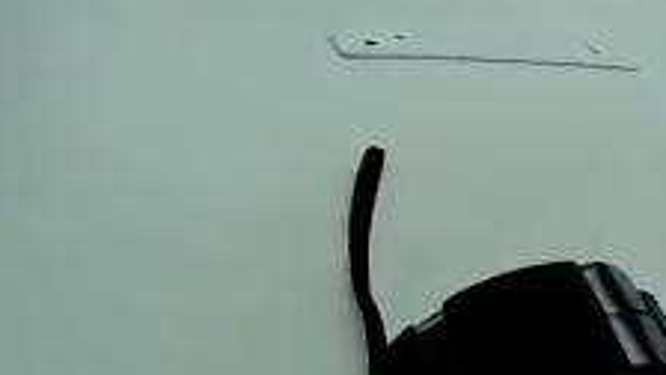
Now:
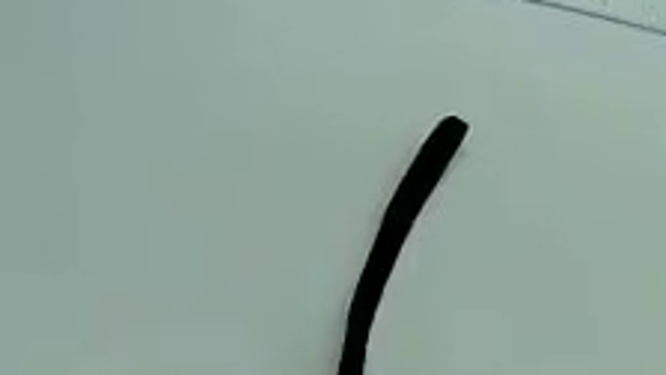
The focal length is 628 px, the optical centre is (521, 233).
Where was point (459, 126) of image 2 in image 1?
[379, 153]
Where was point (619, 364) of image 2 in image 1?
hidden
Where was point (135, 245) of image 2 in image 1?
[165, 289]
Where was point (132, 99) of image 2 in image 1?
[108, 187]
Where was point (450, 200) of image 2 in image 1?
[394, 210]
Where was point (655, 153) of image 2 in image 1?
[530, 148]
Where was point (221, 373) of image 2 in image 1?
[277, 359]
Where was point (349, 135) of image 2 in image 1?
[298, 180]
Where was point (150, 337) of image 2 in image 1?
[208, 349]
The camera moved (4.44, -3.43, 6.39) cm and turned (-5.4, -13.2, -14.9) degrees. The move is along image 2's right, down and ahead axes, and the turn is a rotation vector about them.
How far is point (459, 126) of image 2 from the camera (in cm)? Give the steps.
Match in image 1: (379, 153)
Lens distortion: small
With the camera's turn undone = (379, 153) rotated by (5.4, 13.2, 14.9) degrees = (556, 79)
Shift in x = 556 - 459 = 97 px
Pixels from centre = 556 - 521 = 35 px
Depth = (focal length * move right - pixels from centre * move ahead) / shift = (628 * 4.44 - 35 * 6.39) / 97 = (2788.32 - 223.65) / 97 = 2564.67 / 97 = 26.4 cm
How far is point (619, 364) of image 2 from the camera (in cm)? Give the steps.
Match in image 1: hidden, so can't triangulate
Estimated depth ≈ 21.3 cm
